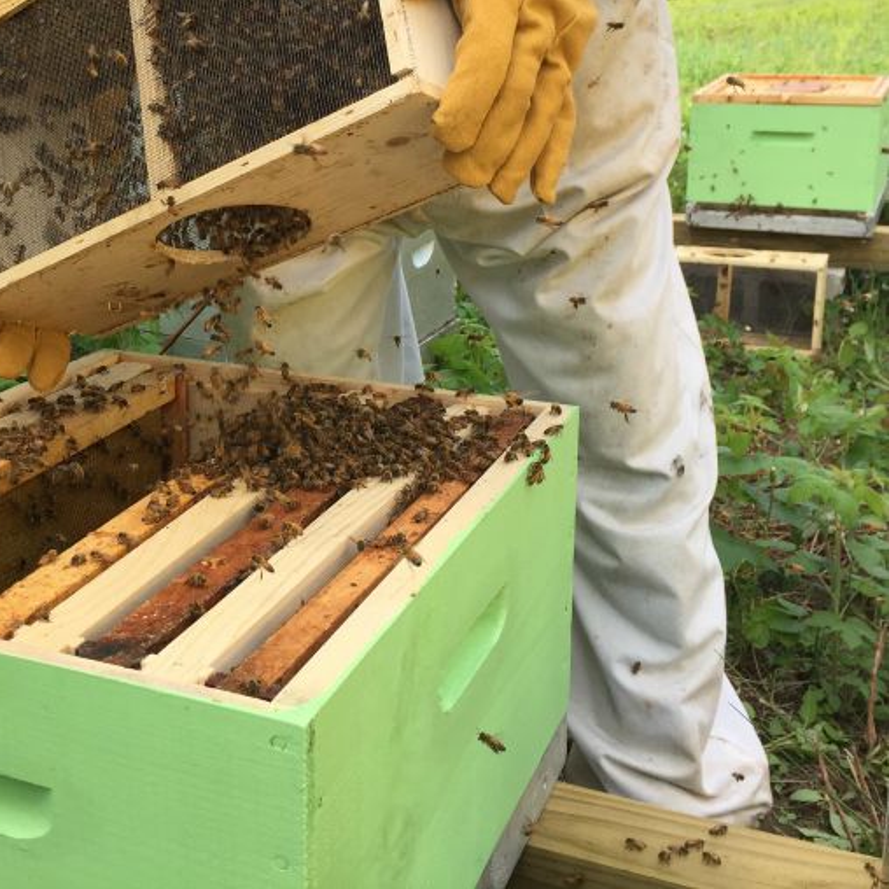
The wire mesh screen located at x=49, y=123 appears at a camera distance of 1.31 metres.
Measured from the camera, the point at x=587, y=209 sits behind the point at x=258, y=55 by 0.32 metres.
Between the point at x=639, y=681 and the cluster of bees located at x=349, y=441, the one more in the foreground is the cluster of bees located at x=349, y=441.
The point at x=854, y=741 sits 1.79 metres from the camera.
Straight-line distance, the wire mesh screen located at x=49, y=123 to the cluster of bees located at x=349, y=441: 0.29 metres.
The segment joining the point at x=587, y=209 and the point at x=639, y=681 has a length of 0.39 metres.
